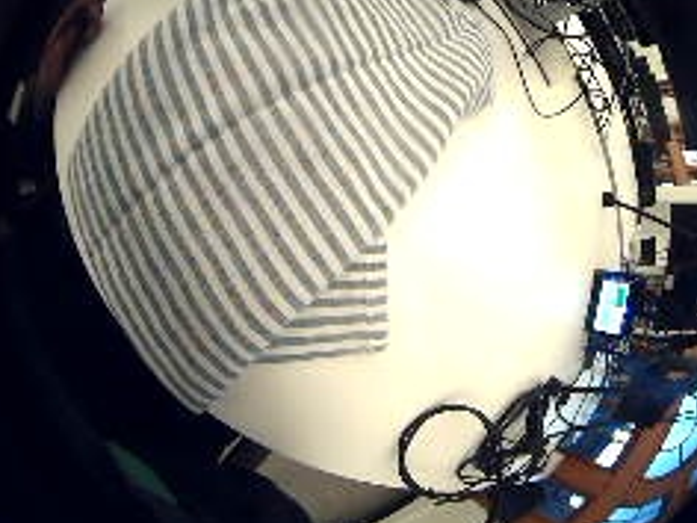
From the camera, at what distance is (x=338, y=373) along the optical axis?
0.163 metres

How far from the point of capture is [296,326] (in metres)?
0.138

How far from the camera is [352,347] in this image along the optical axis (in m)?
0.151

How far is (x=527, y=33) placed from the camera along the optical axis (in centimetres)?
14.3

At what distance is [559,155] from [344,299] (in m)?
0.341

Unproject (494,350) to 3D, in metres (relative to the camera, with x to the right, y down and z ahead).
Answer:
(0.155, 0.107, 0.209)

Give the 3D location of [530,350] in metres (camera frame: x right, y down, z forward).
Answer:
(0.228, 0.131, 0.226)

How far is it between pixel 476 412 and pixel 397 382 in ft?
0.398

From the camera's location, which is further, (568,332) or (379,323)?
(568,332)

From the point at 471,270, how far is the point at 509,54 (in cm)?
27.9

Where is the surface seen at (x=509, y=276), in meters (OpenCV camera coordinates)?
(0.167, 0.022, 0.198)

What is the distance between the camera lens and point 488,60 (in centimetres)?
12.2

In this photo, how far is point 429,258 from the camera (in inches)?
6.38

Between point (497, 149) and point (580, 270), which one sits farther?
point (580, 270)

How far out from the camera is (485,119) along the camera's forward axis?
6.06 inches

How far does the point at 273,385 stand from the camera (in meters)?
0.153

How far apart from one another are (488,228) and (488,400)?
0.709 feet

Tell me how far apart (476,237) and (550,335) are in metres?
0.233

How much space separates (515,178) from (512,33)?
0.237 meters

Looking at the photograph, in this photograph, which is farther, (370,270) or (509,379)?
(509,379)

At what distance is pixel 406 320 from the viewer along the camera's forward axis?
169 millimetres
